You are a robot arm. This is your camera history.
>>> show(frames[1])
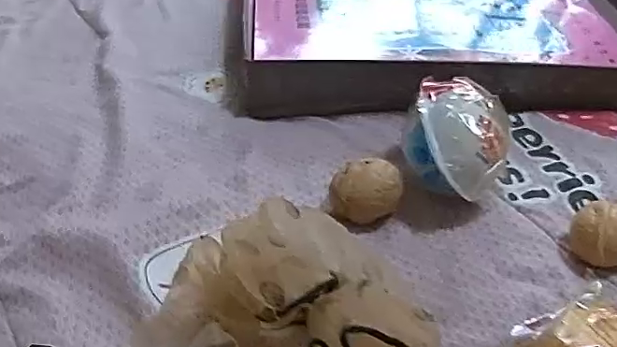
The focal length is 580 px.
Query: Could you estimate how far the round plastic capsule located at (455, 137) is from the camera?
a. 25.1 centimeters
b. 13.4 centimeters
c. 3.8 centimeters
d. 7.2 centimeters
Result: a
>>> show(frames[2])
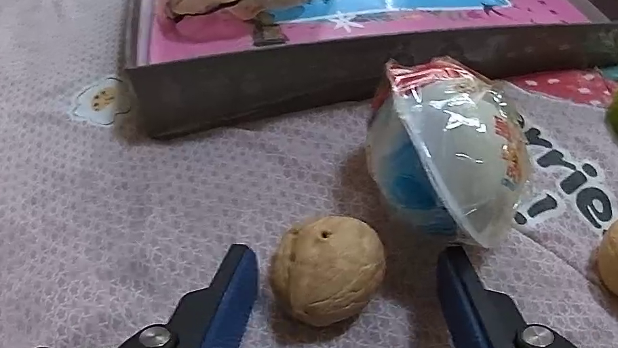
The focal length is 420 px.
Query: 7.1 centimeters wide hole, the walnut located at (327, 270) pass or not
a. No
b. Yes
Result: b
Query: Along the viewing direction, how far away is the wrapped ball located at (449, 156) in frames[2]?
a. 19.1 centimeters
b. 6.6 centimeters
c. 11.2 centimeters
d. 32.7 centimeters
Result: c
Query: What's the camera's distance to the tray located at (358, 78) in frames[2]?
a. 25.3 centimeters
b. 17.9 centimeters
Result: b
